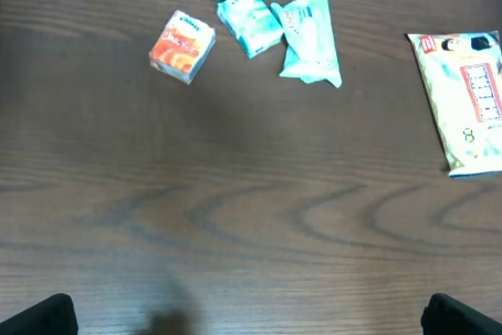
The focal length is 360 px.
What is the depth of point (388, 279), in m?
0.433
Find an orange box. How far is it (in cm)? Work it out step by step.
Pixel: (188, 38)
Opposite edges: (166, 73), (198, 20)
Apparent size = √((198 − 166)² + (73 − 20)²) = 62 px
True size ≈ 7.6 cm
Distance from the camera = focal length × true size ÷ apparent size = 360 × 7.6 ÷ 62 = 44.1 cm
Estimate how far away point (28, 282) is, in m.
0.362
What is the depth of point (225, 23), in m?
0.464
